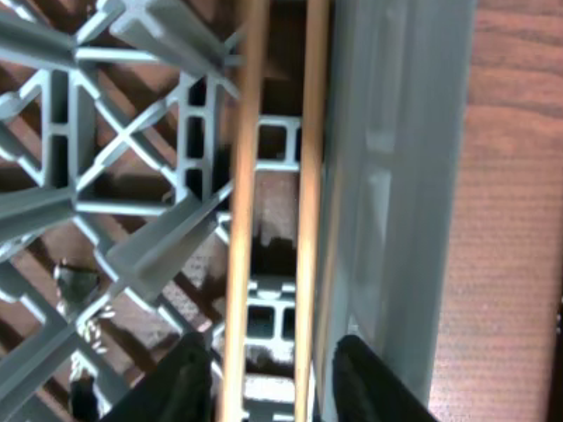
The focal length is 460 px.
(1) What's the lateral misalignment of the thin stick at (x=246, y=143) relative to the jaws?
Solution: The arm's lateral step to align the jaws with the thin stick at (x=246, y=143) is 0.8 cm to the left.
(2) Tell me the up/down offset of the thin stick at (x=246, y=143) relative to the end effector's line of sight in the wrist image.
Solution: Looking through the wrist camera, the vertical separation between the gripper's forward line and the thin stick at (x=246, y=143) is 2.0 cm up.
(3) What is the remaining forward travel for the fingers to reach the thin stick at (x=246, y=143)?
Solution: Counting only the direction the gripper points, the thin stick at (x=246, y=143) is ahead of the jaw tips by 7.6 cm.
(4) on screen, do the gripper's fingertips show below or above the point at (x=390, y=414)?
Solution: The gripper's fingertips appear above the point at (x=390, y=414) in the image.
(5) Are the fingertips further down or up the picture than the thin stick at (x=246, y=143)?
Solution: The fingertips are further down in the picture.
